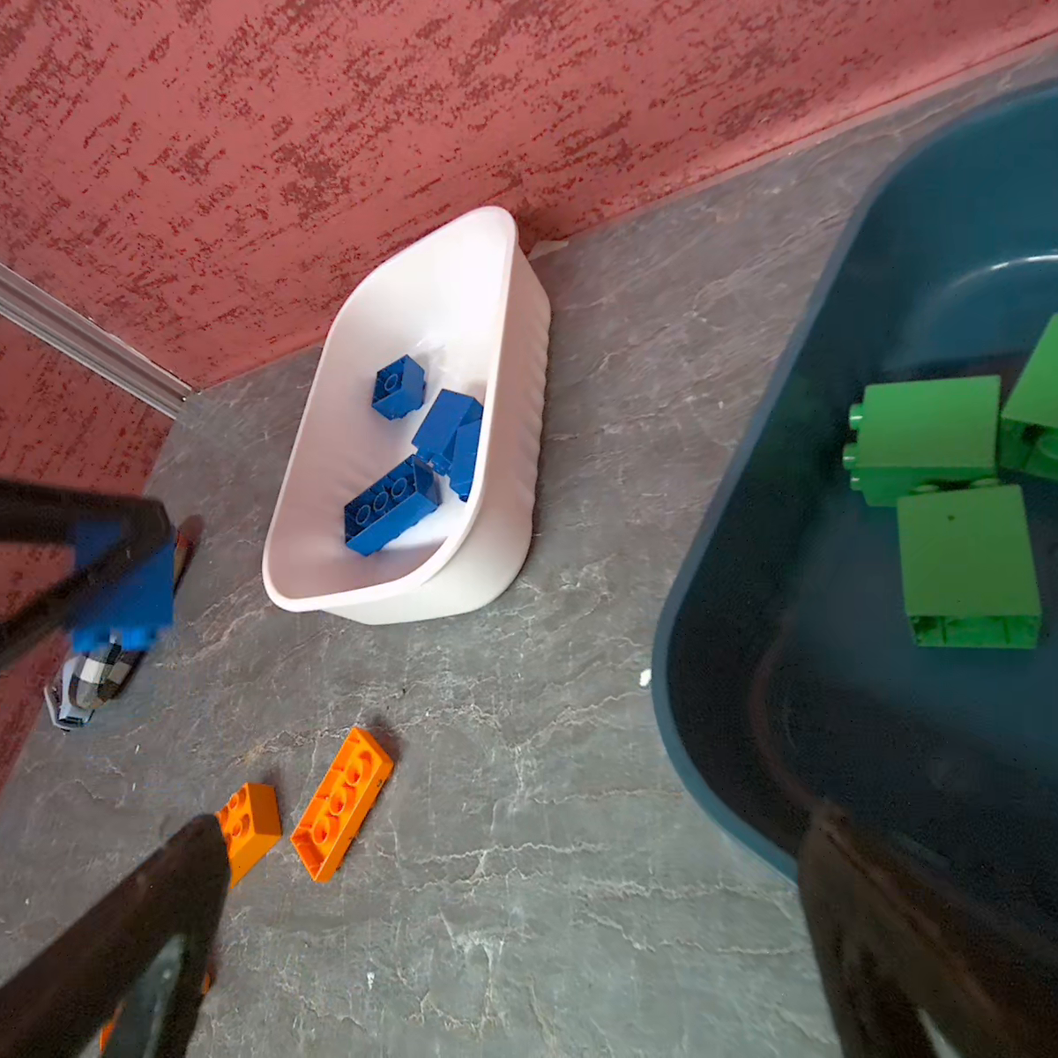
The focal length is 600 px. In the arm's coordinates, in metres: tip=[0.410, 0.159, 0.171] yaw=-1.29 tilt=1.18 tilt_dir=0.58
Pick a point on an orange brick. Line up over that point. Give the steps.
Orange brick: at (360, 769)
Where the gripper would land: (772, 905)
Error right in the picture ≈ -0.194 m
Error up in the picture ≈ 0.065 m
Picture right, in the arm's axes = (cos(yaw), sin(yaw)) = (cos(-1.29), sin(-1.29)) = (0.277, -0.961)
Picture up, in the arm's axes = (-sin(yaw), cos(yaw)) = (0.961, 0.277)
Move = error right × picture right + error up × picture up = -0.194 × (0.277, -0.961) + 0.065 × (0.961, 0.277) = (0.009, 0.204) m
New position = tip + move = (0.410, 0.159) + (0.009, 0.204) = (0.419, 0.363) m
Length of the move = √(0.009² + 0.204²) = 0.204 m
Lined up before the move (within 0.02 m)? 0.204 ≥ 0.02, so no
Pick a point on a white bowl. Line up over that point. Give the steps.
White bowl: at (454, 302)
Where the gripper would land: (772, 905)
Error right in the picture ≈ -0.123 m
Error up in the picture ≈ 0.355 m
Picture right, in the arm's axes = (cos(yaw), sin(yaw)) = (cos(-1.29), sin(-1.29)) = (0.277, -0.961)
Picture up, in the arm's axes = (-sin(yaw), cos(yaw)) = (0.961, 0.277)
Move = error right × picture right + error up × picture up = -0.123 × (0.277, -0.961) + 0.355 × (0.961, 0.277) = (0.307, 0.217) m
New position = tip + move = (0.410, 0.159) + (0.307, 0.217) = (0.717, 0.376) m
Length of the move = √(0.307² + 0.217²) = 0.376 m
Lined up before the move (within 0.02 m)? 0.376 ≥ 0.02, so no
